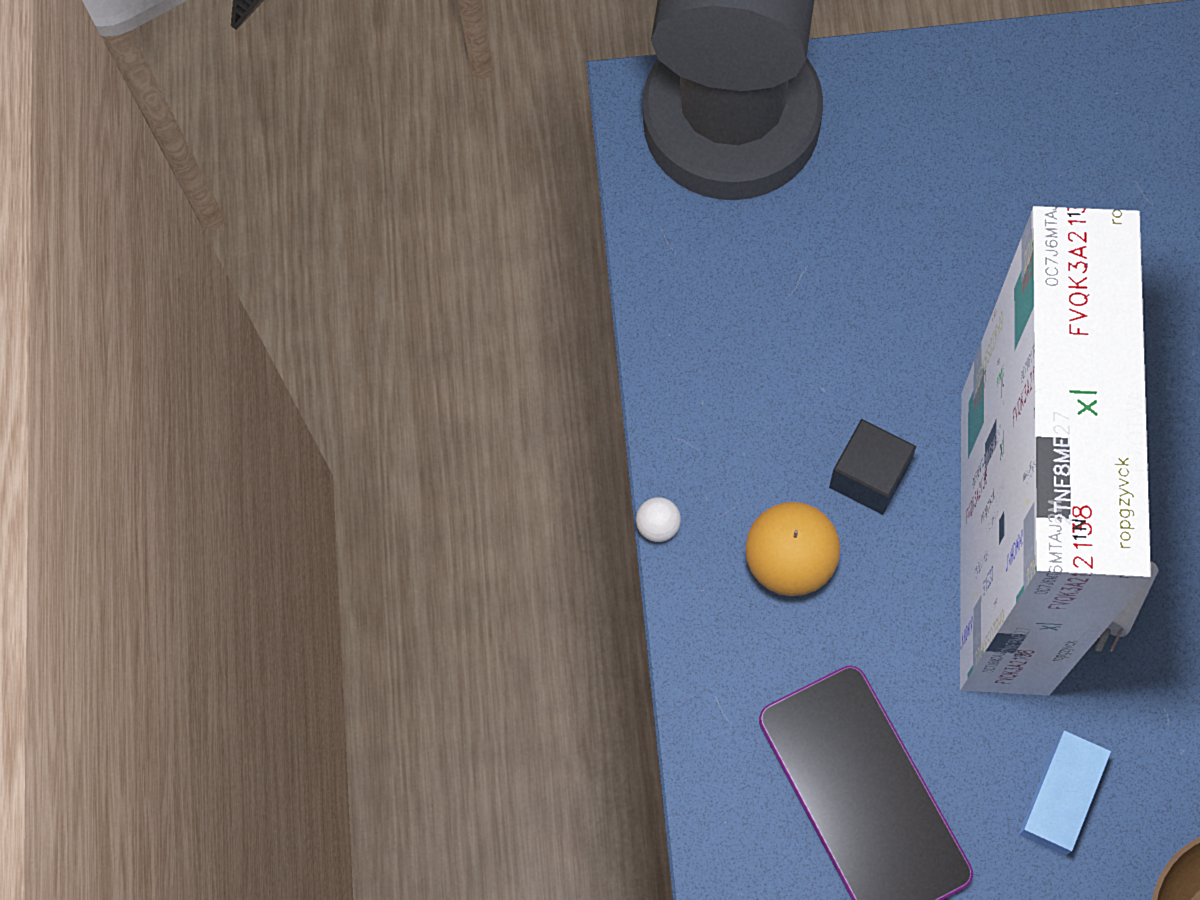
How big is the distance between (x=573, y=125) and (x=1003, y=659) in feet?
4.38

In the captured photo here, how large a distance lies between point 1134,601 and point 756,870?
291mm

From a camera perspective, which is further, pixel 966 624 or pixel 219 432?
pixel 219 432

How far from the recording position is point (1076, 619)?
102.7 cm

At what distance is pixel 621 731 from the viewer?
2.07 m

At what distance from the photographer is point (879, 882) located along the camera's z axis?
45.65 inches

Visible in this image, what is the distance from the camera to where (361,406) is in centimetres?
220.6

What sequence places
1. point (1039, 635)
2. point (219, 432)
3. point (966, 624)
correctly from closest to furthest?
point (1039, 635) < point (966, 624) < point (219, 432)

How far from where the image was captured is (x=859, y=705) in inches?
47.11

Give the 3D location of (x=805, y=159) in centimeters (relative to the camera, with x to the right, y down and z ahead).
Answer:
(14.3, -20.2, 132.1)

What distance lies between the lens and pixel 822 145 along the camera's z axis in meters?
1.34

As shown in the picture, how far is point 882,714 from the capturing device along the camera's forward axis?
3.918ft

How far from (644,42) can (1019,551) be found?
147.3cm

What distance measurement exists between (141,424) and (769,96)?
48.2 cm

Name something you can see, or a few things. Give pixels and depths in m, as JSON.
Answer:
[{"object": "phone", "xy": [864, 791], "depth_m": 1.178}, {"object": "ball", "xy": [658, 519], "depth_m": 1.222}]

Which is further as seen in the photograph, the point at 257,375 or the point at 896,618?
the point at 257,375

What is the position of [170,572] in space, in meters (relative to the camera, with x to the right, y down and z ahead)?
(-0.305, 0.087, 1.348)

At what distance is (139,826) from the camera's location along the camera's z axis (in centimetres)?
119.8
